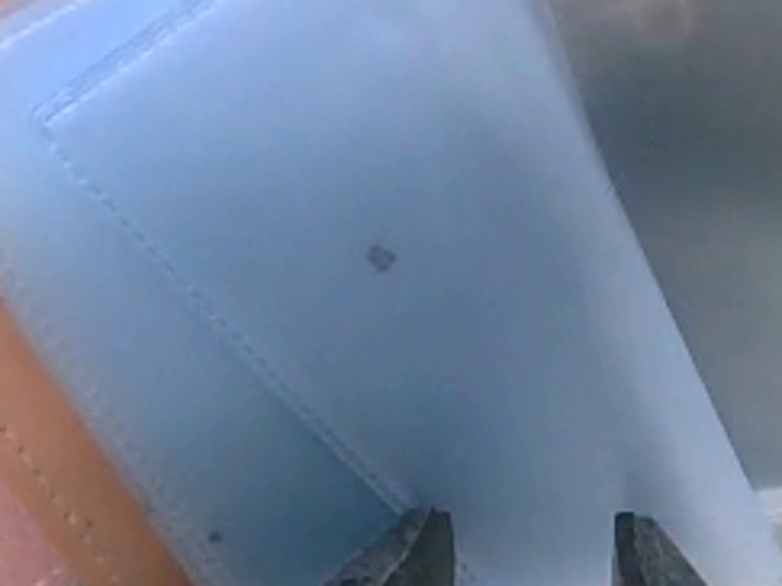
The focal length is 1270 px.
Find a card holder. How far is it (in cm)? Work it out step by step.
Pixel: (271, 172)
Edge pixels: (101, 438), (613, 196)
Apparent span = sqrt((613 - 101)^2 + (438 - 196)^2) = 566 px
Actual span ≈ 6.3 cm
Distance from the camera = focal length * actual span / apparent span = 1270 * 6.3 / 566 = 14.1 cm
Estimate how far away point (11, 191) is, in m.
0.125
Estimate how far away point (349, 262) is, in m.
0.137
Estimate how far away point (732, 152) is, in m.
0.149
